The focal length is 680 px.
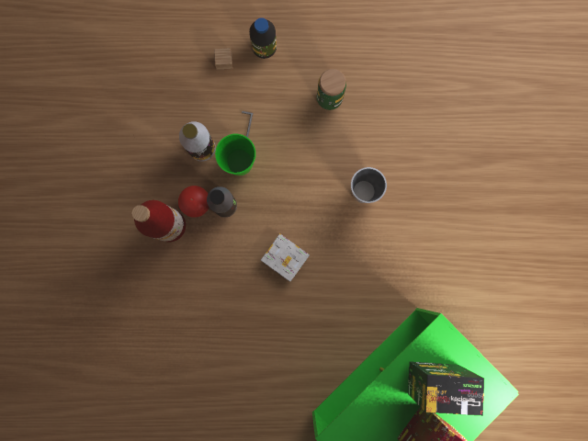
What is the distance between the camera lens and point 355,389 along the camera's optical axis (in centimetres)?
154.1

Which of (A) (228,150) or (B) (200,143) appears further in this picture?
(A) (228,150)

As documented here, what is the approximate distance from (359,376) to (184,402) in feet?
1.314

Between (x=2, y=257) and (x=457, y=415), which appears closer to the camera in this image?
(x=457, y=415)

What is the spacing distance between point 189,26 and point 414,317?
859 mm

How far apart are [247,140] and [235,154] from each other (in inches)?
4.23

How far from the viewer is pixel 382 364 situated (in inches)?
60.84

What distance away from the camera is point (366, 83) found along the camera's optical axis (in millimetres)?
1608

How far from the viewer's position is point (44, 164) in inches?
62.71

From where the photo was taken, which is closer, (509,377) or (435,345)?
(435,345)

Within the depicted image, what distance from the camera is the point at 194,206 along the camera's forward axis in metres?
1.519

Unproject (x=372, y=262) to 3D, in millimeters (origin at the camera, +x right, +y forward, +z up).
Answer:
(180, 1572, -96)

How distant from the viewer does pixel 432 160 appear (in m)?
1.592

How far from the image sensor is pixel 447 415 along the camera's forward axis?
50.72 inches

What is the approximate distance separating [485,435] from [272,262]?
616 millimetres

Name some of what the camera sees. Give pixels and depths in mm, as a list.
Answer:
- cup (235,154): 1590 mm
- jar (331,89): 1470 mm

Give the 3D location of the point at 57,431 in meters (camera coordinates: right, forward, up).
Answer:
(-0.532, 1.541, -0.474)

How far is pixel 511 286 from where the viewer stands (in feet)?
5.139
